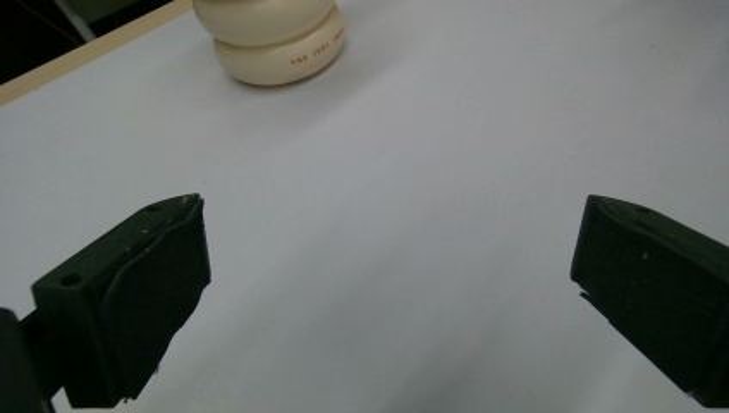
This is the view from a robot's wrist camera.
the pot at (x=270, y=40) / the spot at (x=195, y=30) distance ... 15.7 cm
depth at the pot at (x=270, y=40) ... 24.5 cm
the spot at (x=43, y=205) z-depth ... 23.0 cm
